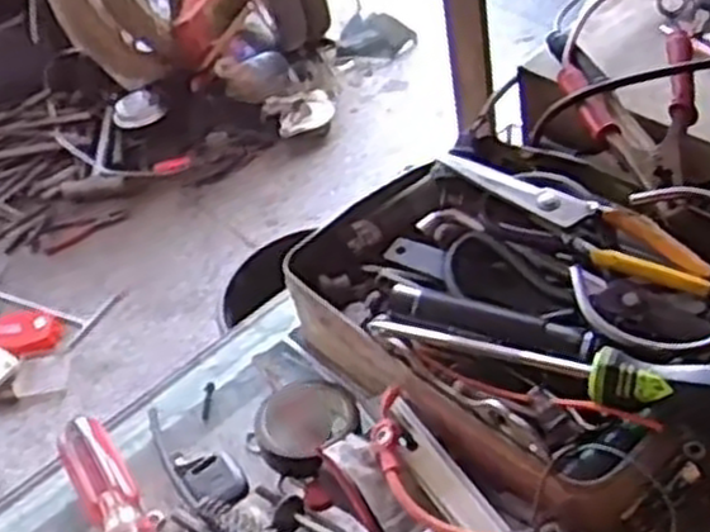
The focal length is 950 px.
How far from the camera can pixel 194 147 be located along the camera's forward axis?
8.416 feet

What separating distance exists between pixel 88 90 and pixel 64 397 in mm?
1097

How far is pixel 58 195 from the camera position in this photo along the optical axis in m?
2.444

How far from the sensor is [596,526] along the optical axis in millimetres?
451

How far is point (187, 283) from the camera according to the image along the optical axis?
2190 millimetres

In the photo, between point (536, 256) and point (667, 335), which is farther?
point (536, 256)

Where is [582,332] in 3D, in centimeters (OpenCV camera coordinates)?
(12.0, 3.5, 49.2)

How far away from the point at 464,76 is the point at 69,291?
5.761ft

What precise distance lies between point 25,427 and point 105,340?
23.6 cm

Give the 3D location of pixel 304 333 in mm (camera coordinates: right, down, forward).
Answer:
(-29, 42, 607)

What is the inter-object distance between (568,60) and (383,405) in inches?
11.05

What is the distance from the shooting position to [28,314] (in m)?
2.142

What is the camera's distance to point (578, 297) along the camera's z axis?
495 millimetres

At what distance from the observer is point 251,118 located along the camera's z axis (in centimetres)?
263.4

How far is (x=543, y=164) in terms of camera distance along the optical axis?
634 mm

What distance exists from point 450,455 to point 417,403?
0.108ft

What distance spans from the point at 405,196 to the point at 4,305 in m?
1.774

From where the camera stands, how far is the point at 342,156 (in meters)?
2.510

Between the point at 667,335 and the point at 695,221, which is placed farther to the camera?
the point at 695,221

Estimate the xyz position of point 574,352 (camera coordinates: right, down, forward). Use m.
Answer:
(0.114, 0.045, 0.483)
